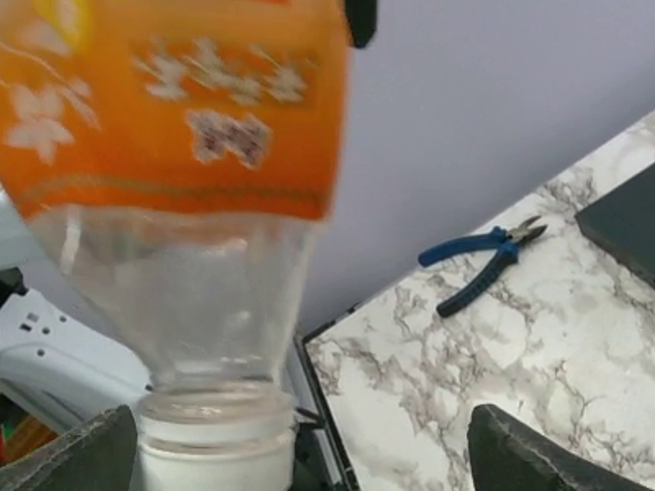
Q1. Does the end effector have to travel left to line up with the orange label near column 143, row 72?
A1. yep

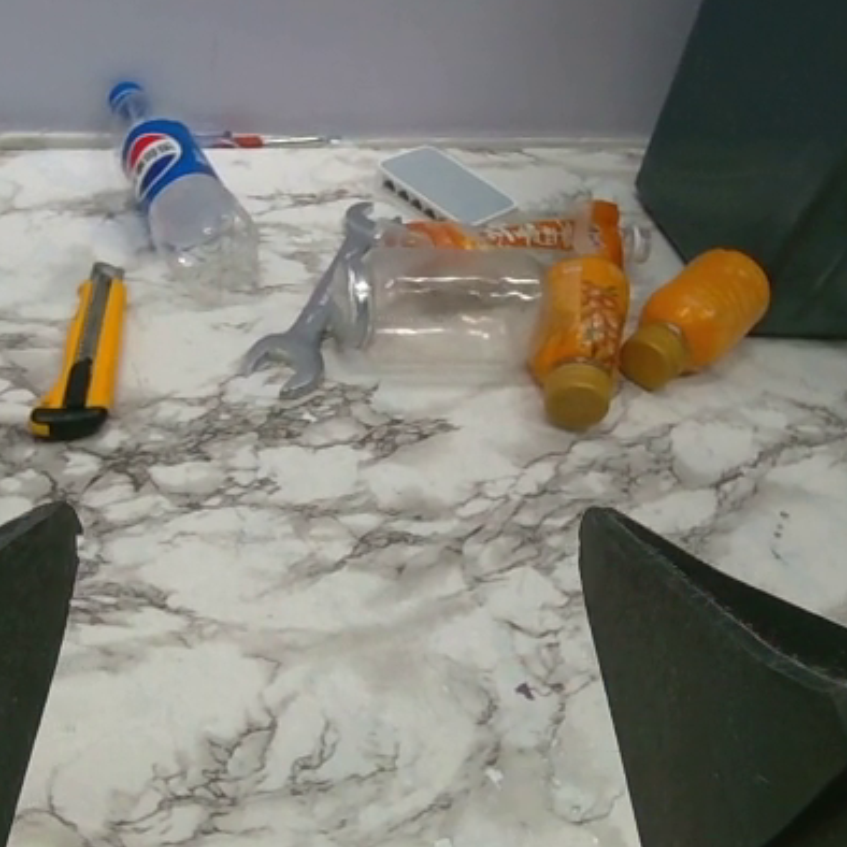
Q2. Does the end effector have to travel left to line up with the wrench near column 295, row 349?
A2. yep

